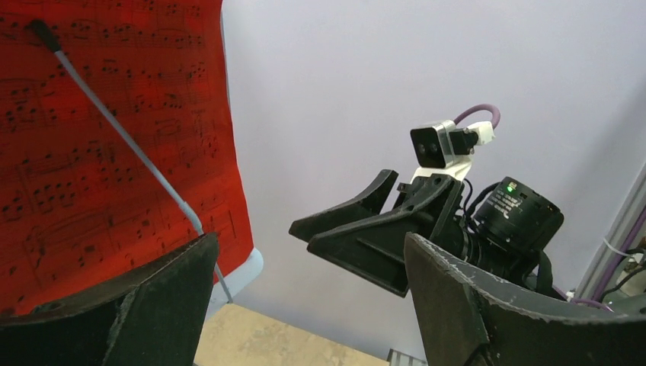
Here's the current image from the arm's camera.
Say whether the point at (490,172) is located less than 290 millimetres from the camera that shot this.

No

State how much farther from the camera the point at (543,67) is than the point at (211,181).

About 265 millimetres

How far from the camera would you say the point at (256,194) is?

About 754 millimetres

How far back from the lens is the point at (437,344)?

About 104 millimetres

